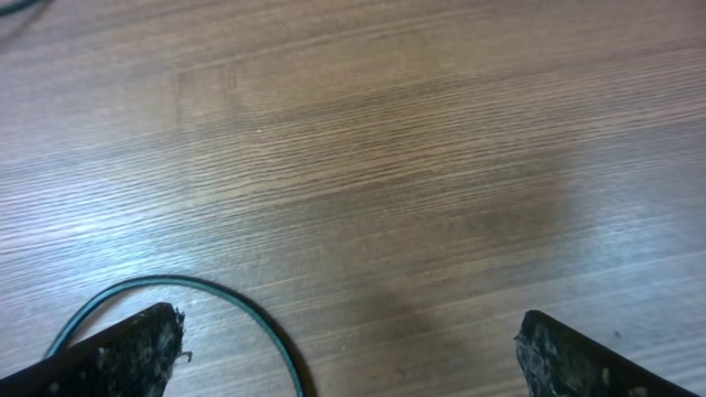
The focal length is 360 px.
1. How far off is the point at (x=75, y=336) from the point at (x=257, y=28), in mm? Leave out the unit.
220
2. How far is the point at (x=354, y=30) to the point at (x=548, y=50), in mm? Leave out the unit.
136
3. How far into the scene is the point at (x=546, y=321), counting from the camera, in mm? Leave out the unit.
85
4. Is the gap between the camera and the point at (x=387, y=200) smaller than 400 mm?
Yes
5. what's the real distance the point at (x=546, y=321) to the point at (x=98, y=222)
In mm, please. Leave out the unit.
238
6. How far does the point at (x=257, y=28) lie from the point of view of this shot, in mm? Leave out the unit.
247
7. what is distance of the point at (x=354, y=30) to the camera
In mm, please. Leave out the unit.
247
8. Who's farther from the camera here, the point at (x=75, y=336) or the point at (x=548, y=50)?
point at (x=548, y=50)
